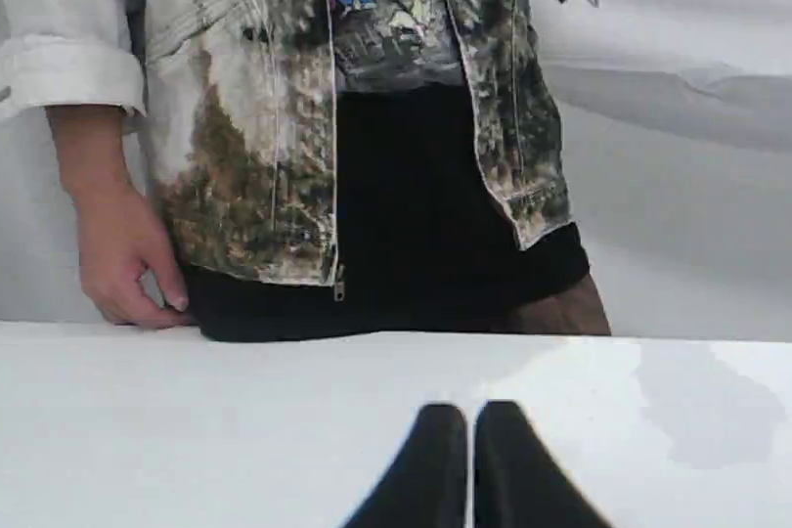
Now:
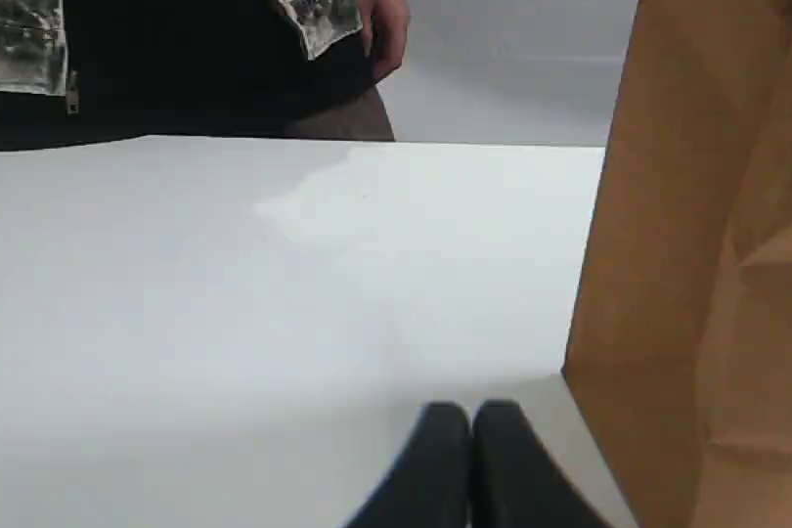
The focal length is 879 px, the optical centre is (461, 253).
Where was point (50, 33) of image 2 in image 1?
[325, 234]
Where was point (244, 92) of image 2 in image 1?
[483, 282]
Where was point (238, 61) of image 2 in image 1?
[479, 254]
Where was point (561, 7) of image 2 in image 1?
[785, 189]
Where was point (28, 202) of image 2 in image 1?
[295, 385]
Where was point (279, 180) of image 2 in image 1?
[515, 366]
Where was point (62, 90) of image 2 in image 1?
[331, 281]
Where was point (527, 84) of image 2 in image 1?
[750, 264]
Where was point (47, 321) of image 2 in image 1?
[314, 501]
